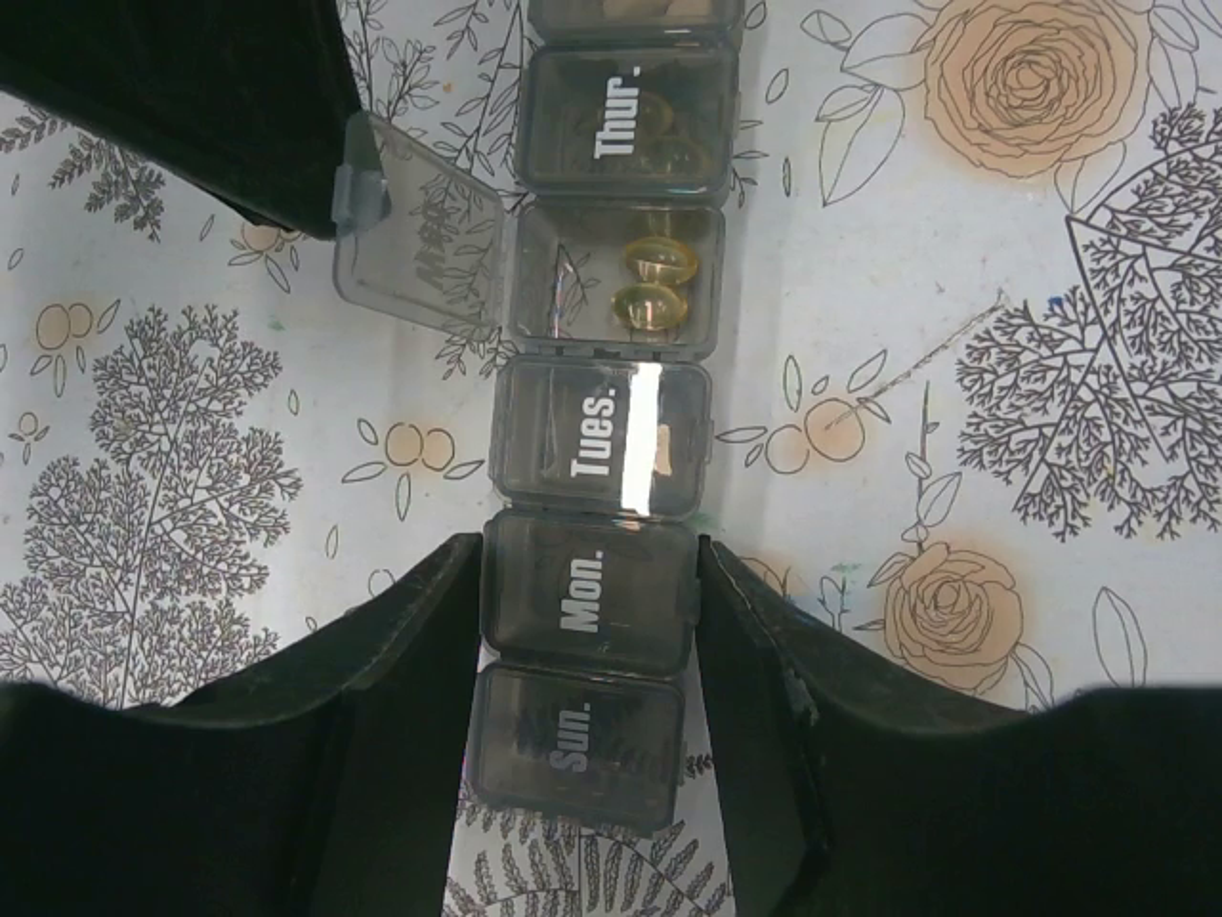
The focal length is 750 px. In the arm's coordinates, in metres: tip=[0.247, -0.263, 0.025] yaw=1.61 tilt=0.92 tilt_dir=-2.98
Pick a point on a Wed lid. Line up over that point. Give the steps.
Wed lid: at (417, 224)
Going straight down, the gripper lands at: (589, 555)
Offset right in the picture ≈ -0.023 m
Offset up in the picture ≈ 0.056 m
Picture right, in the arm's axes = (cos(yaw), sin(yaw)) = (cos(1.61), sin(1.61)) = (-0.039, 0.999)
Picture up, in the arm's axes = (-sin(yaw), cos(yaw)) = (-0.999, -0.039)
Move = offset right × picture right + offset up × picture up = -0.023 × (-0.039, 0.999) + 0.056 × (-0.999, -0.039) = (-0.055, -0.025) m
Goal = tip + move = (0.247, -0.263) + (-0.055, -0.025) = (0.192, -0.288) m
Distance to move = √((-0.055)² + (-0.025)²) = 0.060 m
Already lined up (within 0.02 m)? 0.060 ≥ 0.02, so no
